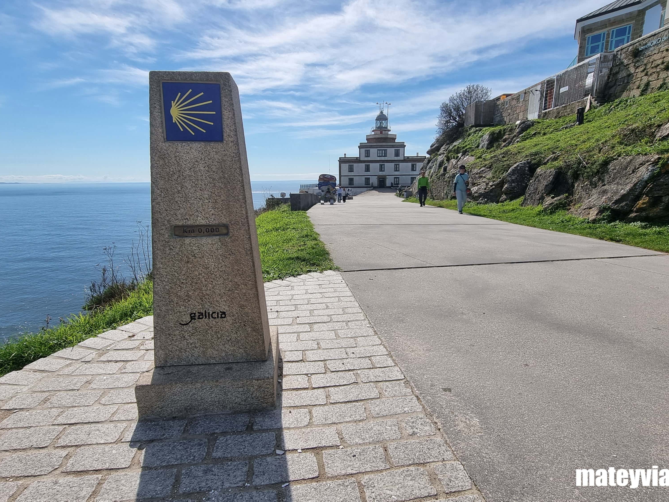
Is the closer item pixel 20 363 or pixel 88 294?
pixel 20 363

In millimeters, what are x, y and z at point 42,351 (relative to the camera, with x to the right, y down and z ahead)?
(-2677, 918, 3577)

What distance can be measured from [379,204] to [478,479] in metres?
23.0

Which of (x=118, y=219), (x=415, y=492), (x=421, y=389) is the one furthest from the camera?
(x=118, y=219)

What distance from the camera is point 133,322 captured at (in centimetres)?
427

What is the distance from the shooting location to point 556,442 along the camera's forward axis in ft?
7.49

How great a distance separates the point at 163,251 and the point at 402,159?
71104 mm

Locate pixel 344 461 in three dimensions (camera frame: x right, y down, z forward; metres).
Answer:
(0.05, 1.15, 2.16)

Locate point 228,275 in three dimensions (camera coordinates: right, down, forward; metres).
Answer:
(-0.71, 0.16, 2.62)

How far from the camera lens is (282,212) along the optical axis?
17203 millimetres

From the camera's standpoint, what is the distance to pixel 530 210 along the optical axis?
42.6 feet

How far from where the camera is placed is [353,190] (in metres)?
68.0

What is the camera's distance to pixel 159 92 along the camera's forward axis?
2.46 meters

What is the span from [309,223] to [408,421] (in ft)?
33.8

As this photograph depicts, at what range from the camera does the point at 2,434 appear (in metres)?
2.38

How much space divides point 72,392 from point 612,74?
23557 millimetres

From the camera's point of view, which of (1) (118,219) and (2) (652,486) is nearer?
(2) (652,486)

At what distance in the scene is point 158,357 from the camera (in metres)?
2.66

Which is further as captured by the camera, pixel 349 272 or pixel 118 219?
pixel 118 219

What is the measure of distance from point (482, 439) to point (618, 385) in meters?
1.32

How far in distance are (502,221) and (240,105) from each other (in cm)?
1165

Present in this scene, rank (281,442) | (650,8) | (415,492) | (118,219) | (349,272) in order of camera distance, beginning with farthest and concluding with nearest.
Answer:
(118,219) → (650,8) → (349,272) → (281,442) → (415,492)

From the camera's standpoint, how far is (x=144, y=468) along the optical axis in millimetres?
2112
